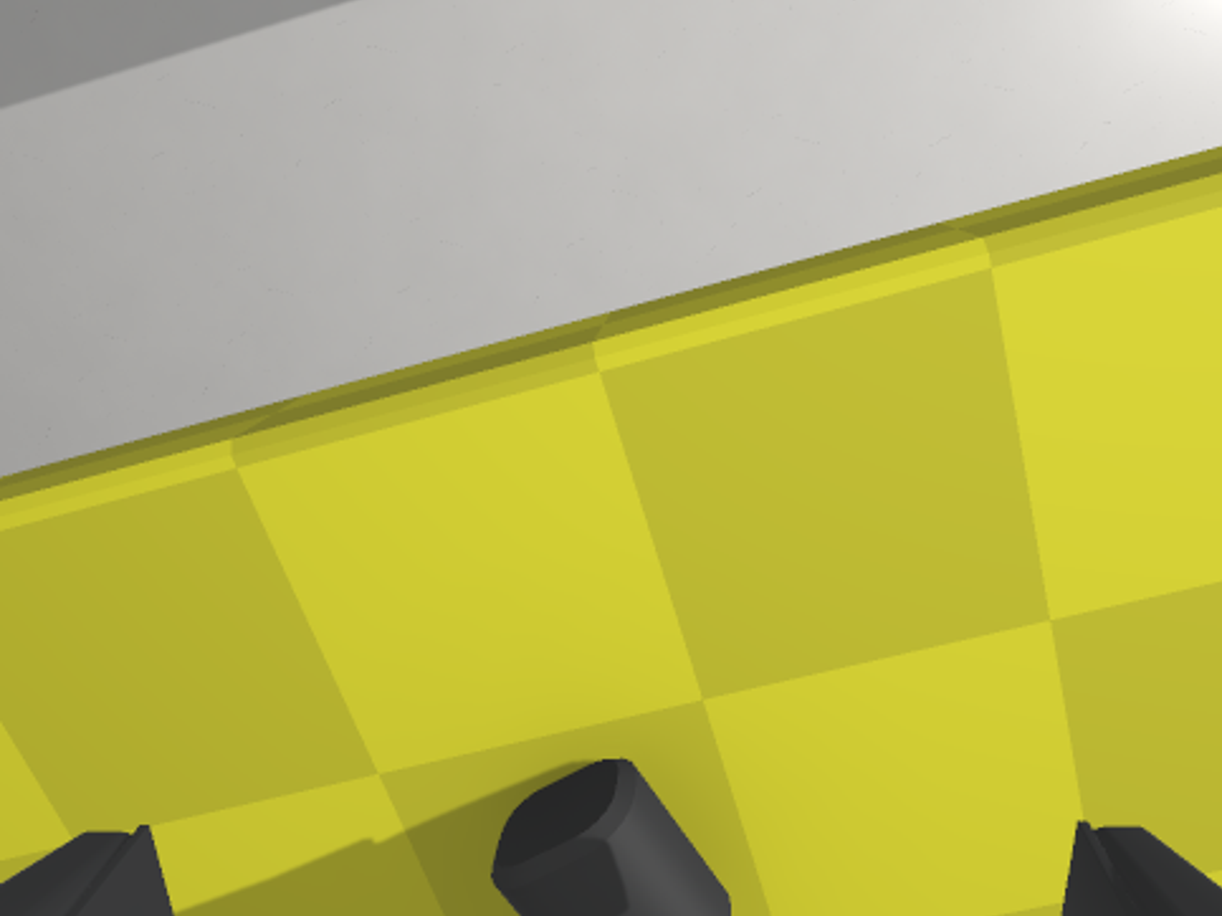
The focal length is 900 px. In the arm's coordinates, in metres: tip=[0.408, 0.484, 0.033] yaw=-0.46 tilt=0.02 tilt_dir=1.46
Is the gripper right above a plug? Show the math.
Plug: at (618, 894)
Spot straight below the gripper: (648, 635)
Error right in the picture ≈ -0.003 m
Error up in the picture ≈ -0.032 m
Picture right, in the arm's axes = (cos(yaw), sin(yaw)) = (cos(-0.46), sin(-0.46)) = (0.896, -0.444)
Picture up, in the arm's axes = (-sin(yaw), cos(yaw)) = (0.444, 0.896)
Move = error right * picture right + error up * picture up = -0.003 * (0.896, -0.444) + (-0.032) * (0.444, 0.896) = (-0.017, -0.027) m
Goal = tip + move = (0.408, 0.484) + (-0.017, -0.027) = (0.391, 0.457) m
Distance to move = sqrt((-0.017)^2 + (-0.027)^2) = 0.032 m
Lined up (within 0.02 m)? 0.032 >= 0.02, so no
